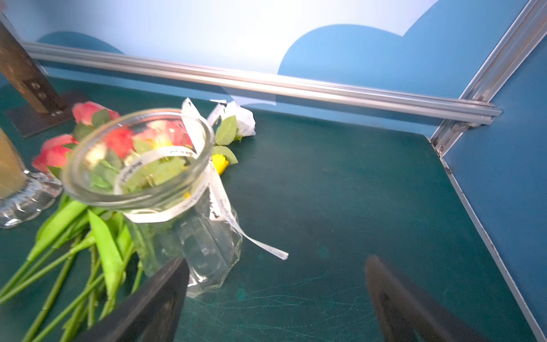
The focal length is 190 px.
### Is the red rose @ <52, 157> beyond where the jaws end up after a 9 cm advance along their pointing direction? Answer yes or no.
Yes.

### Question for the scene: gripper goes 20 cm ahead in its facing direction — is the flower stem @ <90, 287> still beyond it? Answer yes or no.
No.

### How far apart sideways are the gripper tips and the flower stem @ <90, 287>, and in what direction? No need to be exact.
21 cm to the left.

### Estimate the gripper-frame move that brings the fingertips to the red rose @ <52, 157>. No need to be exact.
37 cm to the left, 5 cm down and 22 cm forward.

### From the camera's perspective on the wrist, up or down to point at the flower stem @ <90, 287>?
Down.

